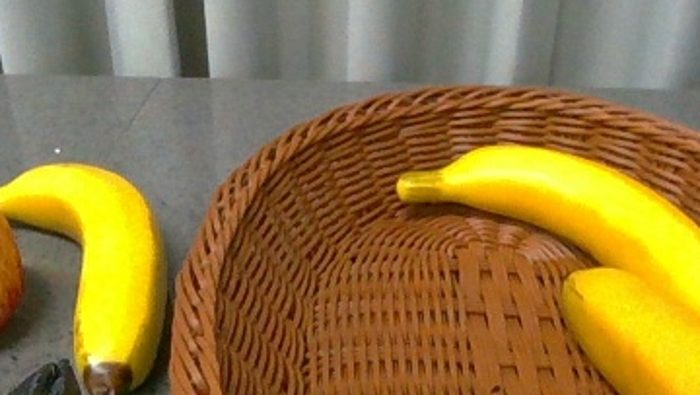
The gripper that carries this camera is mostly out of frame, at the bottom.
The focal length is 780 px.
Query: State whether the sorted bananas appears left or right of the gripper.
Result: I'd say right.
Query: How far in the gripper's pointing direction does the sorted bananas lie beyond the fingertips, in cm?
Result: Approximately 23.6 cm.
